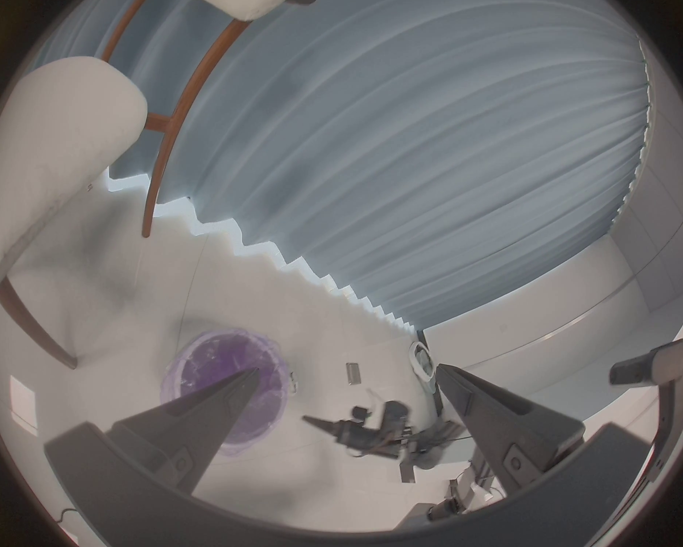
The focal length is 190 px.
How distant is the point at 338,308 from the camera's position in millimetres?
1117

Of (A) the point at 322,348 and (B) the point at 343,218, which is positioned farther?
(A) the point at 322,348

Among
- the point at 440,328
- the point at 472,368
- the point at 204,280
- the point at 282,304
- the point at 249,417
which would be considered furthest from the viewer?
the point at 440,328

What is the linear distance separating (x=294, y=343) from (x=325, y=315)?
0.276 meters

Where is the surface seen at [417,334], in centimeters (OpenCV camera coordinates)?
(88.3, 70.9, 205.2)

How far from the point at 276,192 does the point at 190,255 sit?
366mm

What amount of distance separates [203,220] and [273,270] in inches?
14.56

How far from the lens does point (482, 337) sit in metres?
1.615

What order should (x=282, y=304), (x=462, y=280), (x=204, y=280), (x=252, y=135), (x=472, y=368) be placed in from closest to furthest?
(x=252, y=135)
(x=204, y=280)
(x=282, y=304)
(x=462, y=280)
(x=472, y=368)

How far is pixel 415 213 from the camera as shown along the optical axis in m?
0.714

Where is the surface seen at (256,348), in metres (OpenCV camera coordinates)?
(-0.185, 0.162, 0.374)

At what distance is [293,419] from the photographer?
561 millimetres

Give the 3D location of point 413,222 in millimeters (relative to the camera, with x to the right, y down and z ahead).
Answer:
(293, -210, 734)

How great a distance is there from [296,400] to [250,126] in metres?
0.884

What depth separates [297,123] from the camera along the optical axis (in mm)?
414

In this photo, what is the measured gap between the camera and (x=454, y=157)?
19.60 inches

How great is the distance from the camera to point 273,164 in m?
0.534

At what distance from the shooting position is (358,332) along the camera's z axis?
1164mm

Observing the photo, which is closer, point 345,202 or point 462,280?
point 345,202

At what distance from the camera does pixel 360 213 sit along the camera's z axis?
2.193 ft

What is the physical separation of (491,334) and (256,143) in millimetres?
2321

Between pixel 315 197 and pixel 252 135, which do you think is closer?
pixel 252 135

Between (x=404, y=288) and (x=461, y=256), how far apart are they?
406mm
